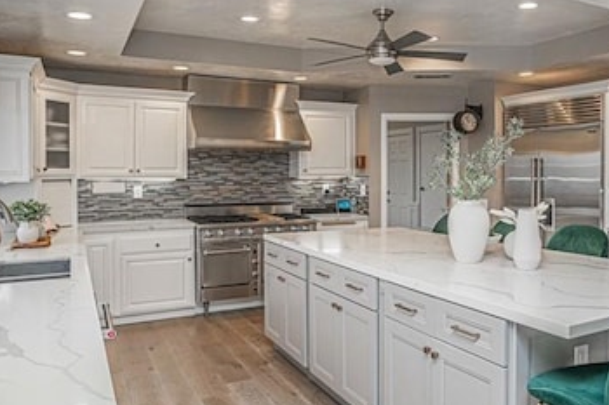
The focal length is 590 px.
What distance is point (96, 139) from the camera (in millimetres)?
5485

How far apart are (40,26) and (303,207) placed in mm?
3381

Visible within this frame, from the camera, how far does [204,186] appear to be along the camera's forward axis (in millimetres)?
6259

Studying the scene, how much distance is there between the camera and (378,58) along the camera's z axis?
3876mm

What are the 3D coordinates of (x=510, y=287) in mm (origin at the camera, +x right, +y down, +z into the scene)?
(832, 344, 2287)

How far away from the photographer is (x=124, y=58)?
16.3 feet

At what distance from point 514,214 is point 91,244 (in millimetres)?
3663

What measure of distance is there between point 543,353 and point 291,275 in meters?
2.06

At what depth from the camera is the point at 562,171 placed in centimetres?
520

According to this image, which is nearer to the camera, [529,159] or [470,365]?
[470,365]

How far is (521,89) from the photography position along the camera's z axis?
6.13m

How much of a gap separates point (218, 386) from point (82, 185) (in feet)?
9.16

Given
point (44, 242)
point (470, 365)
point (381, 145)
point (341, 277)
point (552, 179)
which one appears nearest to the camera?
point (470, 365)

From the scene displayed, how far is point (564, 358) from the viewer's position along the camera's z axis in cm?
211

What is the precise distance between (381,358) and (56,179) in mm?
3621

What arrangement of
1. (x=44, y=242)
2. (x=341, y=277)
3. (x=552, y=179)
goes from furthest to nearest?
(x=552, y=179)
(x=44, y=242)
(x=341, y=277)

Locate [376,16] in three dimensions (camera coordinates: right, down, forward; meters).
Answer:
(0.52, -1.32, 4.12)

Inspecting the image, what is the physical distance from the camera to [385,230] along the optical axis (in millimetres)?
4544

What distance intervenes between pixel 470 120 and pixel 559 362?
4208 millimetres

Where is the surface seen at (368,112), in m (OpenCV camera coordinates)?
(0.70, -0.98, 6.32)

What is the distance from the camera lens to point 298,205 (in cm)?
664

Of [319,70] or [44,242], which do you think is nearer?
[44,242]
